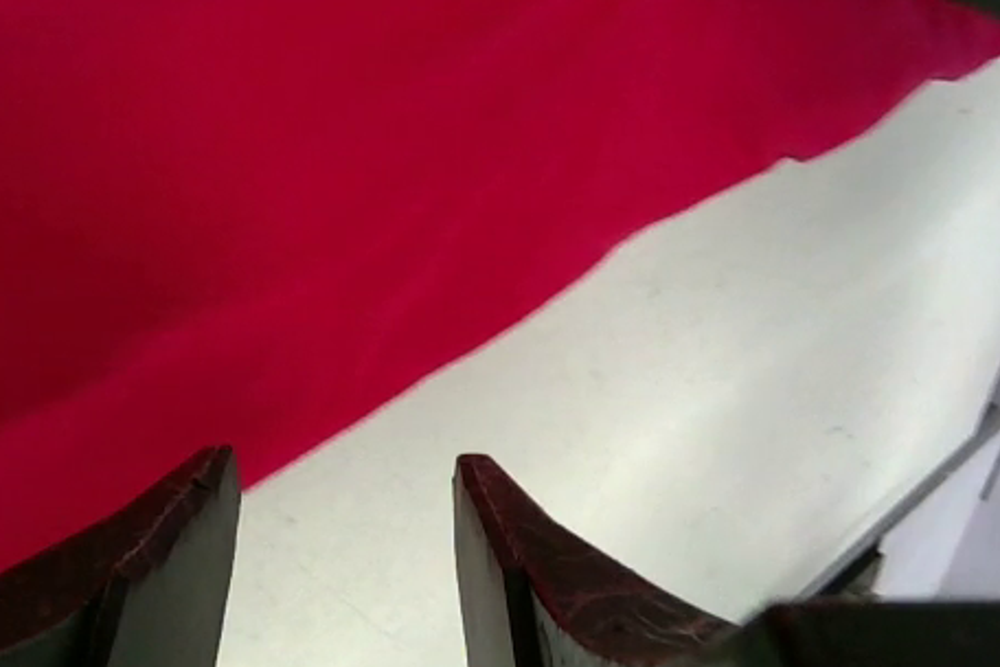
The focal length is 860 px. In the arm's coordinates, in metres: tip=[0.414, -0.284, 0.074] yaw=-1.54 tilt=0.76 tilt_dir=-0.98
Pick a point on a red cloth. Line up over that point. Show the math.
Red cloth: at (110, 156)
Spot straight below the gripper: (213, 371)
Error right in the image ≈ -0.016 m
Error up in the image ≈ 0.049 m
Image right, in the arm's axes = (cos(yaw), sin(yaw)) = (cos(-1.54), sin(-1.54)) = (0.031, -1.000)
Image up, in the arm's axes = (-sin(yaw), cos(yaw)) = (1.000, 0.031)
Move = error right · image right + error up · image up = -0.016 · (0.031, -1.000) + 0.049 · (1.000, 0.031) = (0.049, 0.018) m
New position = tip + move = (0.414, -0.284) + (0.049, 0.018) = (0.463, -0.266) m
Distance to move = √(0.049² + 0.018²) = 0.052 m
Already lined up (within 0.02 m)? 0.052 ≥ 0.02, so no
